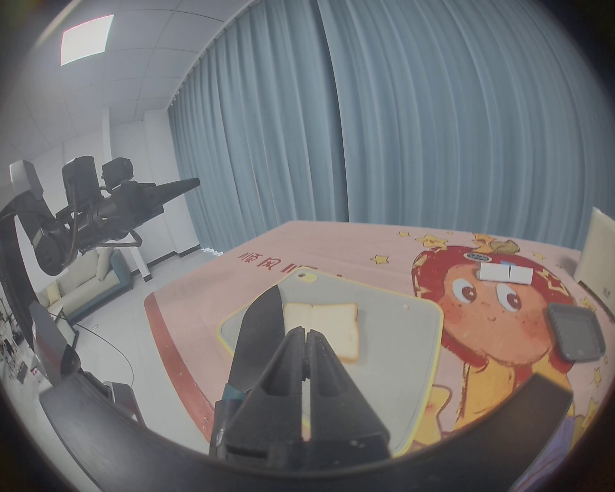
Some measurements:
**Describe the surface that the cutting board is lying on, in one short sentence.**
It is lying on a table covered with a pink cloth printed with a cartoon character.

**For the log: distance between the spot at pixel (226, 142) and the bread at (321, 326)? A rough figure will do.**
Approximately 195 centimeters

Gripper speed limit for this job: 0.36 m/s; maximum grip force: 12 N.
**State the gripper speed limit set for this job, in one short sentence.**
The gripper speed limit is 0.36 m/s.

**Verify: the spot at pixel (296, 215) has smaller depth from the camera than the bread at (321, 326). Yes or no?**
No

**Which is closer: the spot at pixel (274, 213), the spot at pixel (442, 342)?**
The spot at pixel (442, 342)

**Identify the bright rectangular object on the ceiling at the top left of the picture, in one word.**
Light

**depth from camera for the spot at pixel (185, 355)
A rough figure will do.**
Approximately 17 centimeters

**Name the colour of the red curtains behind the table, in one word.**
Blue

